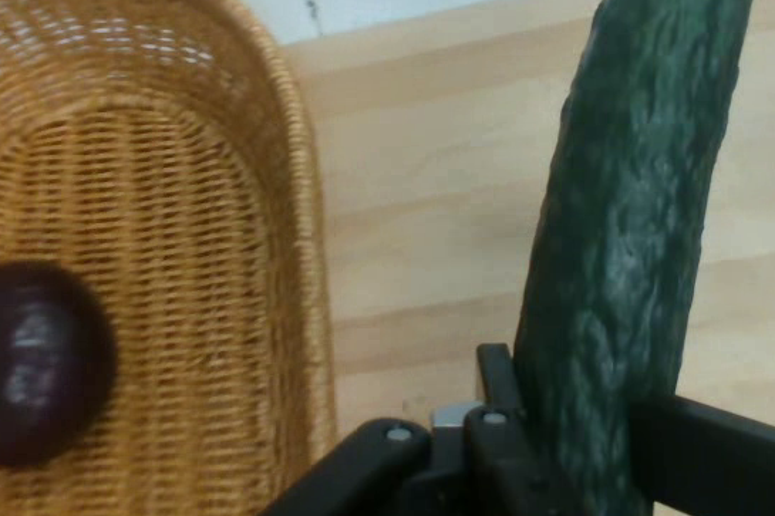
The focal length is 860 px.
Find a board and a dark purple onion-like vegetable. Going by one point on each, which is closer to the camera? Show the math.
Board: pixel (425, 250), depth ≈ 37.0 cm
Dark purple onion-like vegetable: pixel (34, 360), depth ≈ 32.6 cm
Comparison: 32.6 < 37.0
Closer: dark purple onion-like vegetable
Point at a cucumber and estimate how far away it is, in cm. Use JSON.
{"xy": [639, 223], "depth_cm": 15.9}
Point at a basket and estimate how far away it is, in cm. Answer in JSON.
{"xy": [171, 151], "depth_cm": 39.9}
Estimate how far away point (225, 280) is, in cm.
37.7
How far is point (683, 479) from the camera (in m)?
0.15
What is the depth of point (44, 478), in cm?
36.9
